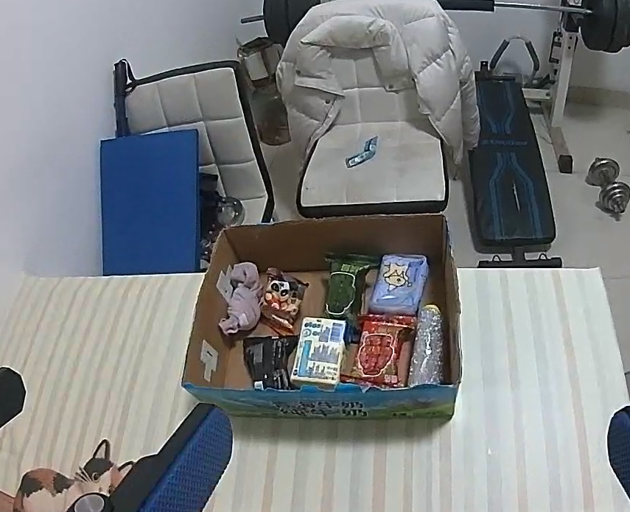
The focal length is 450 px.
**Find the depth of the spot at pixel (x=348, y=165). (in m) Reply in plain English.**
From where the picture was taken, the spot at pixel (x=348, y=165) is about 1.385 meters away.

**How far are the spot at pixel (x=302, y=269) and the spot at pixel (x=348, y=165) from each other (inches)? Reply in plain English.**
distance from the spot at pixel (x=302, y=269) to the spot at pixel (x=348, y=165) is roughly 28.5 inches

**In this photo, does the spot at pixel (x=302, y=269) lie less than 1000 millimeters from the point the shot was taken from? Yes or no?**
Yes

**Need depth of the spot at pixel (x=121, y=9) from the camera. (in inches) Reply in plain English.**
The camera is separated from the spot at pixel (x=121, y=9) by 45.2 inches.

